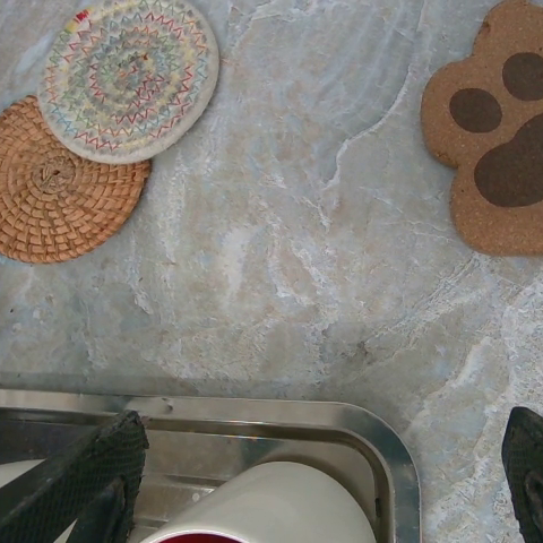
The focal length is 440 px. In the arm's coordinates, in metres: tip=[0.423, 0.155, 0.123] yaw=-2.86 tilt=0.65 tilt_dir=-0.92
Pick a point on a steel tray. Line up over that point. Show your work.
Steel tray: pixel (266, 407)
Going straight down, the gripper lands at: (389, 382)
Error right in the picture ~ -0.056 m
Error up in the picture ~ -0.012 m
Picture right, in the arm's axes = (cos(yaw), sin(yaw)) = (cos(-2.86), sin(-2.86)) = (-0.961, -0.278)
Picture up, in the arm's axes = (-sin(yaw), cos(yaw)) = (0.278, -0.961)
Move = error right * picture right + error up * picture up = -0.056 * (-0.961, -0.278) + (-0.012) * (0.278, -0.961) = (0.050, 0.027) m
Goal = tip + move = (0.423, 0.155) + (0.050, 0.027) = (0.473, 0.182) m
Length of the move = sqrt(0.050**2 + 0.027**2) = 0.057 m
Lined up before the move (within 0.02 m)? 0.057 >= 0.02, so no
